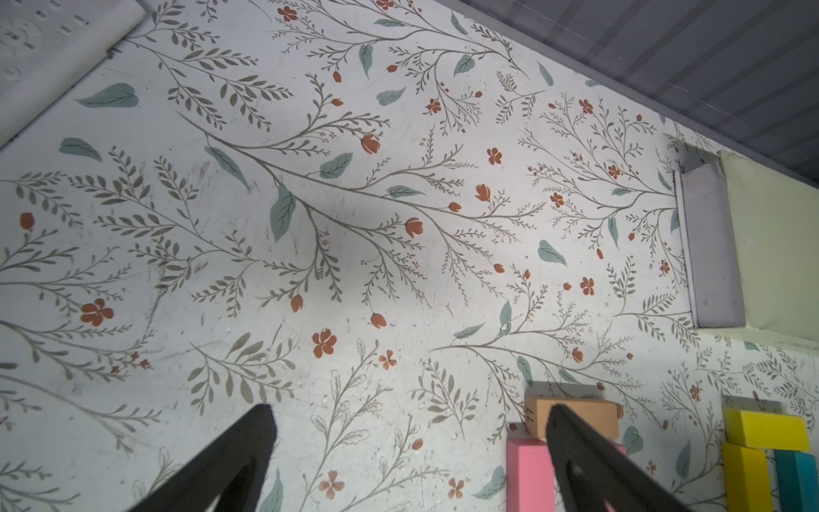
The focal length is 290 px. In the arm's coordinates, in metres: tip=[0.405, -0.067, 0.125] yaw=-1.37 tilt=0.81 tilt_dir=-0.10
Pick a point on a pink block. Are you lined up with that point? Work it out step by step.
Pink block: at (530, 470)
Going straight down, the gripper lands at: (363, 382)
Error right in the image ~ 0.114 m
Error up in the image ~ -0.055 m
Image right, in the arm's axes = (cos(yaw), sin(yaw)) = (cos(-1.37), sin(-1.37)) = (0.199, -0.980)
Image up, in the arm's axes = (-sin(yaw), cos(yaw)) = (0.980, 0.199)
Move = error right * image right + error up * image up = 0.114 * (0.199, -0.980) + (-0.055) * (0.980, 0.199) = (-0.031, -0.123) m
Goal = tip + move = (0.405, -0.067) + (-0.031, -0.123) = (0.374, -0.190) m
Distance to move = sqrt((-0.031)**2 + (-0.123)**2) = 0.127 m
Lined up (within 0.02 m)? 0.127 >= 0.02, so no
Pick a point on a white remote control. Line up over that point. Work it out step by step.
White remote control: at (86, 27)
Going straight down, the gripper lands at: (363, 382)
Error right in the image ~ -0.187 m
Error up in the image ~ 0.204 m
Image right, in the arm's axes = (cos(yaw), sin(yaw)) = (cos(-1.37), sin(-1.37)) = (0.199, -0.980)
Image up, in the arm's axes = (-sin(yaw), cos(yaw)) = (0.980, 0.199)
Move = error right * image right + error up * image up = -0.187 * (0.199, -0.980) + 0.204 * (0.980, 0.199) = (0.163, 0.224) m
Goal = tip + move = (0.405, -0.067) + (0.163, 0.224) = (0.568, 0.157) m
Distance to move = sqrt(0.163**2 + 0.224**2) = 0.277 m
Lined up before moving (within 0.02 m)? 0.277 >= 0.02, so no
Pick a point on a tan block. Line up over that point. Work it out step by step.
Tan block: at (598, 411)
Going straight down, the gripper lands at: (363, 382)
Error right in the image ~ 0.181 m
Error up in the image ~ -0.024 m
Image right, in the arm's axes = (cos(yaw), sin(yaw)) = (cos(-1.37), sin(-1.37)) = (0.199, -0.980)
Image up, in the arm's axes = (-sin(yaw), cos(yaw)) = (0.980, 0.199)
Move = error right * image right + error up * image up = 0.181 * (0.199, -0.980) + (-0.024) * (0.980, 0.199) = (0.012, -0.182) m
Goal = tip + move = (0.405, -0.067) + (0.012, -0.182) = (0.417, -0.249) m
Distance to move = sqrt(0.012**2 + (-0.182)**2) = 0.182 m
Lined up before moving (within 0.02 m)? 0.182 >= 0.02, so no
